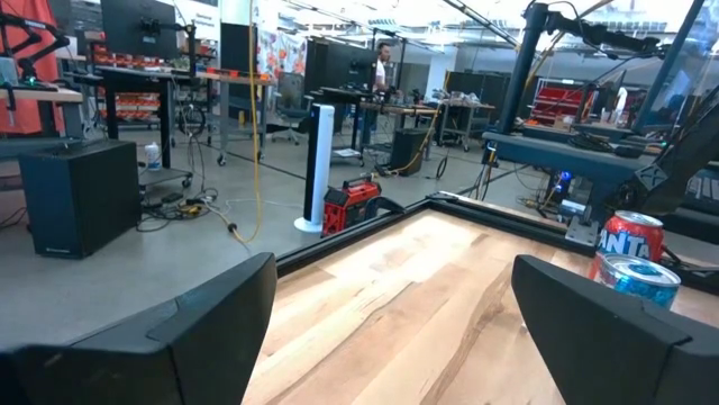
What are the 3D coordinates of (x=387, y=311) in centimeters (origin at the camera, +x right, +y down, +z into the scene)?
(2.9, 12.5, 43.6)

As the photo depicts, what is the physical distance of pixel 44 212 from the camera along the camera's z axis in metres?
1.788

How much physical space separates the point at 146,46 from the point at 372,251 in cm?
276.1

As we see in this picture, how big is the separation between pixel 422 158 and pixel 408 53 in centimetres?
162.0

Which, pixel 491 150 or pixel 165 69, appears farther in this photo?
pixel 165 69

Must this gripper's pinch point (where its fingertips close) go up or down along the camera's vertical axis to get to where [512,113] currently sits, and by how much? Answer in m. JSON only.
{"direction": "up", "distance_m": 0.328}

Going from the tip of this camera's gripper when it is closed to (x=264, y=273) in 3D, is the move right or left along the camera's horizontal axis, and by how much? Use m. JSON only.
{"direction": "left", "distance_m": 0.036}

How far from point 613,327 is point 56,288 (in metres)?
2.189

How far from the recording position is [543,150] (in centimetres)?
107.4

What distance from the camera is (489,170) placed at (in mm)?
1319

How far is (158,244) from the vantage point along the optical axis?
2172mm

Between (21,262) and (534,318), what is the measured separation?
8.149ft

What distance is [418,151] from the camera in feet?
14.733

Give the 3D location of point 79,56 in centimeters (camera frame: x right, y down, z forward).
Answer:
(-259.5, -136.8, 329.3)

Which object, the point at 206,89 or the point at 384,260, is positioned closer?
the point at 384,260

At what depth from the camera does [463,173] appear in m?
4.530

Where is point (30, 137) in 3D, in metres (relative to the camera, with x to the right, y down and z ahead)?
(-1.684, -0.348, 1.827)

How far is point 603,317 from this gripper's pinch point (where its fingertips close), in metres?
0.053

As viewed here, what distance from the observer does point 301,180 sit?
376.3 centimetres

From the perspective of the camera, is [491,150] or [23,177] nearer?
[491,150]

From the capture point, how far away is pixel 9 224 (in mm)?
2174

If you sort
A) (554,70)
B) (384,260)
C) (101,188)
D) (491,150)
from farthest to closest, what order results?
(554,70) > (101,188) > (491,150) > (384,260)

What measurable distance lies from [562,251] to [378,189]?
1958 millimetres

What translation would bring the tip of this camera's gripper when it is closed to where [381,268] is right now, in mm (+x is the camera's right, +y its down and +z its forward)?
(17, 71, 422)

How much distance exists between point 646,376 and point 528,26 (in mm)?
1228

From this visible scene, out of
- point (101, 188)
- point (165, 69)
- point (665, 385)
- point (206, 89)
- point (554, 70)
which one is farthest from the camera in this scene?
point (554, 70)

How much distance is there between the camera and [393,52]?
528.2 centimetres
